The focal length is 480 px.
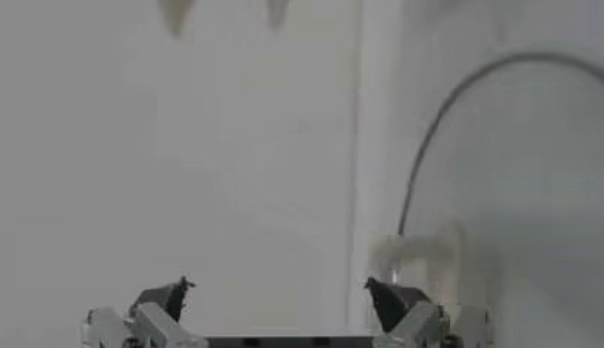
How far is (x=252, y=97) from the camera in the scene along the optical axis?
552 mm

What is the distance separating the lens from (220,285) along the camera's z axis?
1.727ft

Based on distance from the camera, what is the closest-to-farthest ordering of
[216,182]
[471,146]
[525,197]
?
[525,197] < [471,146] < [216,182]

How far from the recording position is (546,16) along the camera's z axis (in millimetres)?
246

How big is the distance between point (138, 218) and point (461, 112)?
1.128 feet

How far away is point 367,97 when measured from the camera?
1.757ft

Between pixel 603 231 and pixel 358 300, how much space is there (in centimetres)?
35.1

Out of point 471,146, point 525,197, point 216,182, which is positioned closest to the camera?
point 525,197

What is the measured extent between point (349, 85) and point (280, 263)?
222mm

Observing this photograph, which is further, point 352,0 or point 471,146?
point 352,0

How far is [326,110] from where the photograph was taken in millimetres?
575

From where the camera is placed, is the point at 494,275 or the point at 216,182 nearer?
the point at 494,275

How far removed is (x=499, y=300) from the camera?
0.893ft

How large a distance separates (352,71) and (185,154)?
0.719ft

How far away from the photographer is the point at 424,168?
0.376 m

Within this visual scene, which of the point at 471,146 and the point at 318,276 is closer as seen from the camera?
the point at 471,146

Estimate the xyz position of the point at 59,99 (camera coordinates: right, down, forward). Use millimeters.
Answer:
(-260, -80, 493)

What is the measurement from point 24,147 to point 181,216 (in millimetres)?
180

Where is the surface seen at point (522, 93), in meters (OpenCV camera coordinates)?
(0.113, -0.042, 0.262)

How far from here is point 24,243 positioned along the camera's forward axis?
471mm

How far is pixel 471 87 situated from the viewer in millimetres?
313

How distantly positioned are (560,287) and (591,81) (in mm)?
90

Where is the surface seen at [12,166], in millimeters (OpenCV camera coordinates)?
(-302, -8, 474)
